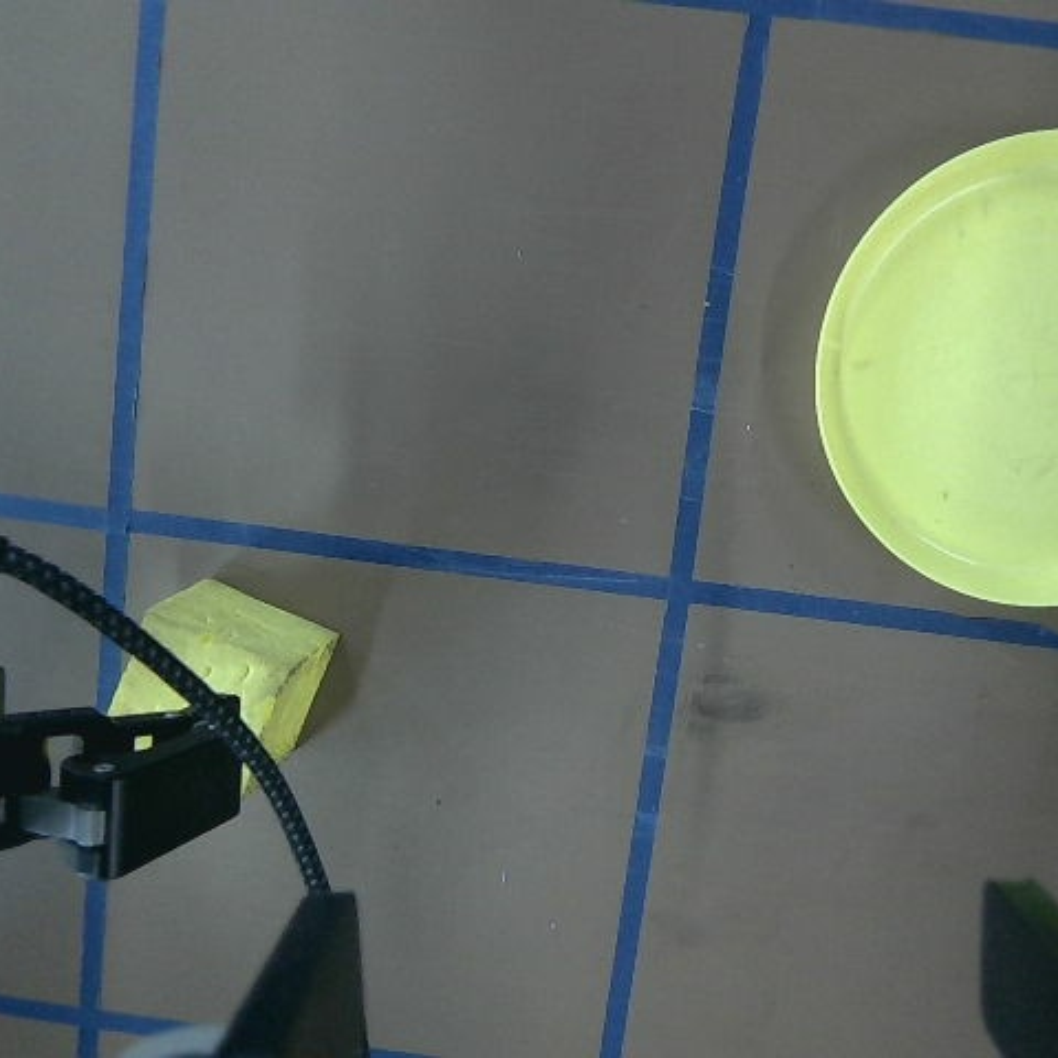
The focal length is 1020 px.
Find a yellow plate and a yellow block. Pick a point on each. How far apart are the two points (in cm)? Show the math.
Yellow plate: pixel (1054, 340), depth ≈ 41.6 cm
Yellow block: pixel (256, 651), depth ≈ 39.9 cm
Difference in the image plane ≈ 34.3 cm
Depth difference = 41.6 − 39.9 = 1.7 cm
Distance = √(difference in the image plane² + depth difference²) = √(34.3² + 1.7²) = 34.3 cm
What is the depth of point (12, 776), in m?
0.272
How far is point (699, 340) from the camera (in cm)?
42.5
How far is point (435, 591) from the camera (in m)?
0.446
